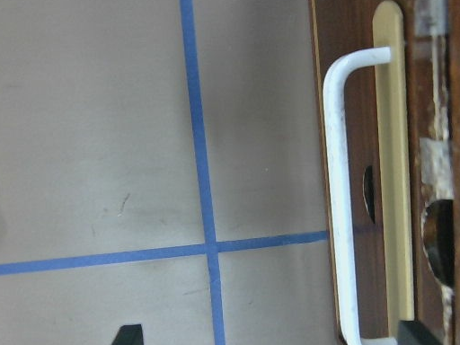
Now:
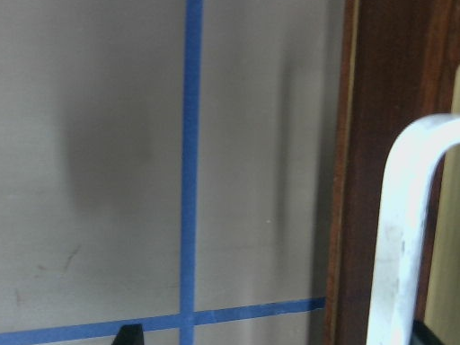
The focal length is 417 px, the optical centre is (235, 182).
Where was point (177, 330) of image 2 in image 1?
[205, 255]
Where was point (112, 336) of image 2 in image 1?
[159, 259]
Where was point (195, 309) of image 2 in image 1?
[217, 240]
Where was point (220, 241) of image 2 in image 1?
[229, 186]
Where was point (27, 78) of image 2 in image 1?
[83, 83]
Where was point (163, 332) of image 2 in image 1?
[195, 257]
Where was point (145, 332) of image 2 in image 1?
[182, 257]
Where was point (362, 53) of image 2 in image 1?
[317, 26]
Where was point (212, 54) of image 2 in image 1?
[204, 47]
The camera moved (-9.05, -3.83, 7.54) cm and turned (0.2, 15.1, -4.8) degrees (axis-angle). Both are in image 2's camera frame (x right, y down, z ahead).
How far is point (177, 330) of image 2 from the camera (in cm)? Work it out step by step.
In image 1: (205, 255)
Lens distortion: small
Without the rotation = (205, 255) rotated by (-0.2, -15.1, 4.8) degrees = (83, 253)
Parallax in x = 83 − 177 = -94 px
Pixels from centre = 83 − 235 = -152 px
Depth = (focal length × move right − pixels from centre × move ahead) / parallax = (417 × (-9.05) − (-152) × 7.54) / (-94) = (-3773.85 − (-1146.08)) / (-94) = -2627.77 / (-94) = 28.0 cm
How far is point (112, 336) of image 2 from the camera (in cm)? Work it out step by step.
In image 1: (159, 259)
Lens distortion: small
Without the rotation = (159, 259) rotated by (-0.2, -15.1, 4.8) degrees = (30, 255)
Parallax in x = 30 − 112 = -82 px
Pixels from centre = 30 − 235 = -205 px
Depth = (focal length × move right − pixels from centre × move ahead) / parallax = (417 × (-9.05) − (-205) × 7.54) / (-82) = (-3773.85 − (-1545.7)) / (-82) = -2228.15 / (-82) = 27.2 cm
